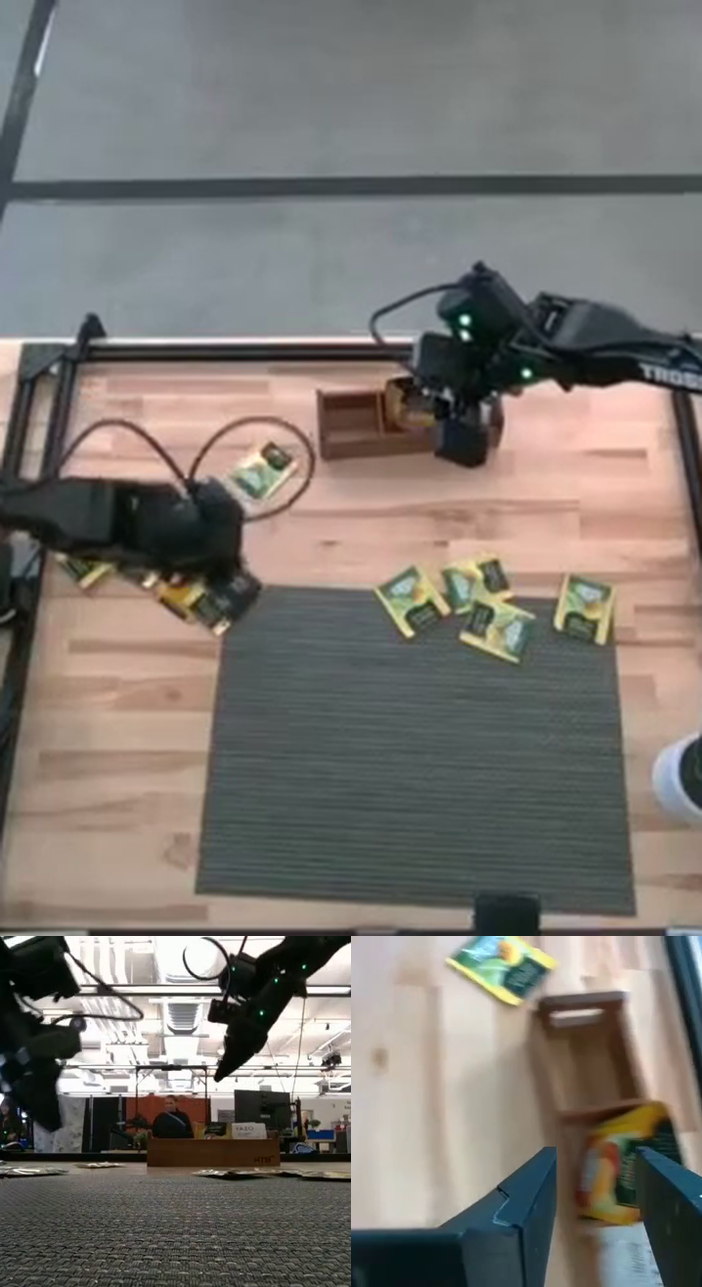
alignment offset from the gripper's centerline to the orange-and-green tea sachet at (619, 1173) - 21 millimetres to the right and 57 millimetres down
fingers to the tray at (588, 1052) forward along the tool axis - 187 millimetres
forward reach from the fingertips to the orange-and-green tea sachet at (619, 1173) - 84 millimetres
